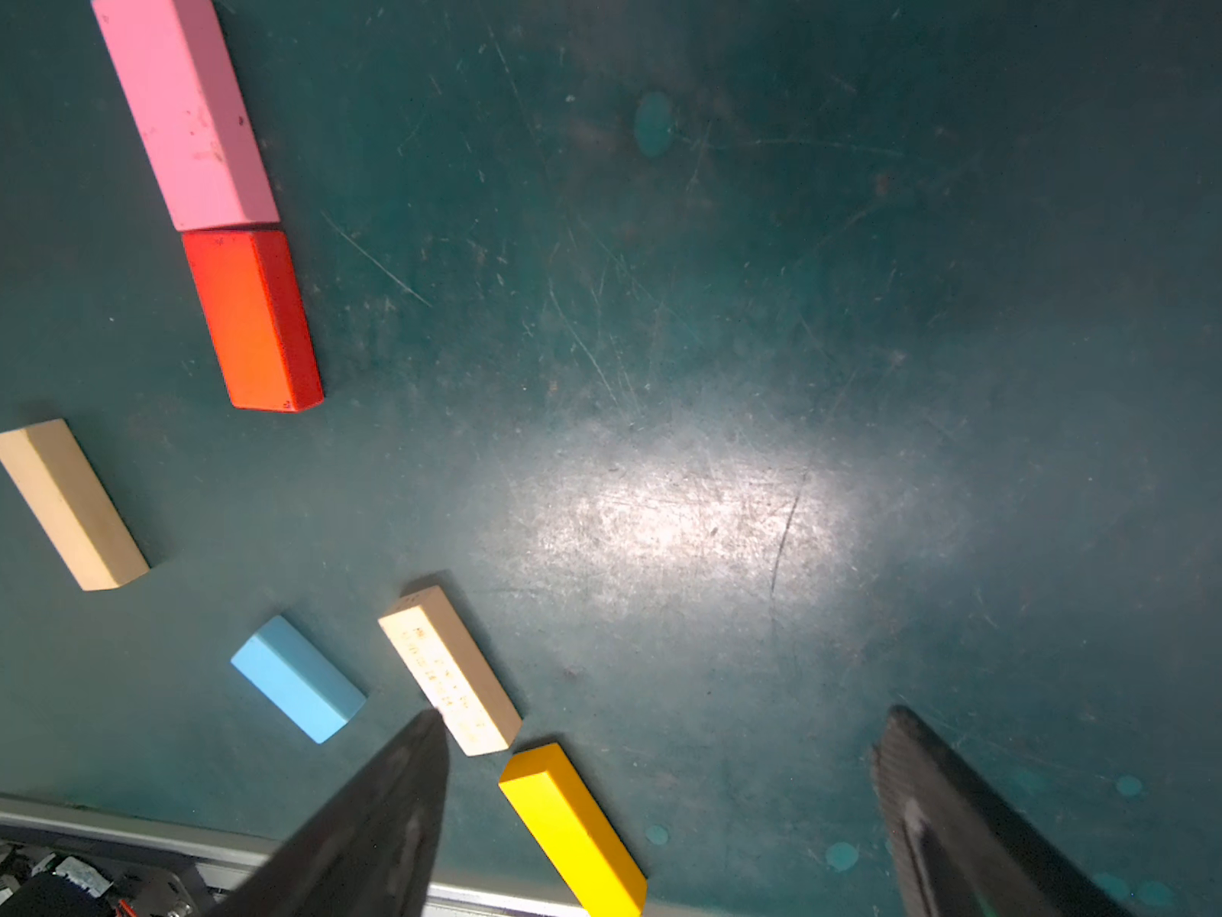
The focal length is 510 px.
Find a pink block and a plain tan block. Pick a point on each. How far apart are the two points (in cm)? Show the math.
Pink block: at (163, 36), depth ~ 15.3 cm
Plain tan block: at (428, 635), depth ~ 21.8 cm
Gap in the image plane ~ 19.5 cm
Depth gap = 21.8 - 15.3 = 6.5 cm
Total distance = sqrt(gap in the image plane**2 + depth gap**2) = sqrt(19.5**2 + 6.5**2) = 20.6 cm
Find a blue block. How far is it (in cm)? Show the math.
Pixel: (276, 660)
Opposite edges: (253, 636), (344, 724)
Apparent size = sqrt((344 - 253)**2 + (724 - 636)**2) = 127 px
Physical size ~ 5.8 cm
Distance = focal length * physical size / apparent size = 510 * 5.8 / 127 = 23.3 cm
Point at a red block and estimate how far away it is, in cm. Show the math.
Pixel: (240, 262)
Opposite edges: (209, 330), (302, 307)
Apparent size = sqrt((302 - 209)**2 + (330 - 307)**2) = 96 px
Physical size ~ 3.4 cm
Distance = focal length * physical size / apparent size = 510 * 3.4 / 96 = 18.1 cm
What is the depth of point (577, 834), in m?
0.24
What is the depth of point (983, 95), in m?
0.13
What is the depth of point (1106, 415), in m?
0.15
